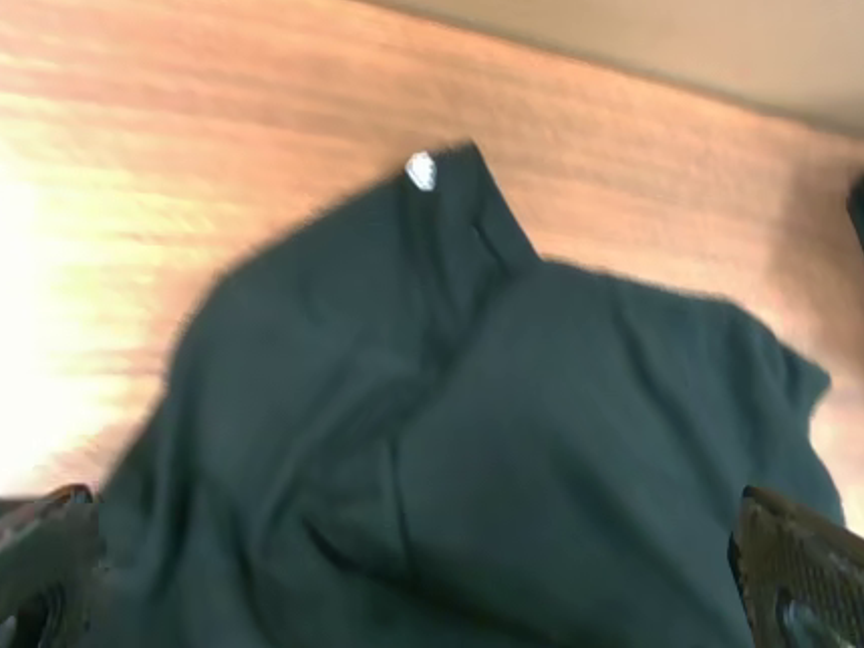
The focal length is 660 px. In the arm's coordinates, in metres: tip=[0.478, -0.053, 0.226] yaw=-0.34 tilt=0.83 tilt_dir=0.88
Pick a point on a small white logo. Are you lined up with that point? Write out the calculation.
Small white logo: at (423, 172)
Spot straight below the gripper: (241, 501)
Gap right in the picture ≈ 0.087 m
Gap up in the picture ≈ 0.186 m
Picture right, in the arm's axes = (cos(yaw), sin(yaw)) = (cos(-0.34), sin(-0.34)) = (0.943, -0.333)
Picture up, in the arm's axes = (-sin(yaw), cos(yaw)) = (0.333, 0.943)
Move = gap right * picture right + gap up * picture up = 0.087 * (0.943, -0.333) + 0.186 * (0.333, 0.943) = (0.144, 0.146) m
New position = tip + move = (0.478, -0.053) + (0.144, 0.146) = (0.622, 0.093) m
Length of the move = sqrt(0.144^2 + 0.146^2) = 0.205 m
Lined up (within 0.02 m)? 0.205 >= 0.02, so no
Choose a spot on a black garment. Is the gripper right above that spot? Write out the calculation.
Black garment: at (468, 427)
Spot straight below the gripper: (241, 501)
Gap right in the picture ≈ 0.115 m
Gap up in the picture ≈ 0.040 m
Picture right, in the arm's axes = (cos(yaw), sin(yaw)) = (cos(-0.34), sin(-0.34)) = (0.943, -0.333)
Picture up, in the arm's axes = (-sin(yaw), cos(yaw)) = (0.333, 0.943)
Move = gap right * picture right + gap up * picture up = 0.115 * (0.943, -0.333) + 0.040 * (0.333, 0.943) = (0.122, -0.001) m
New position = tip + move = (0.478, -0.053) + (0.122, -0.001) = (0.600, -0.054) m
Length of the move = sqrt(0.122^2 + (-0.001)^2) = 0.122 m
Lined up (within 0.02 m)? 0.122 >= 0.02, so no
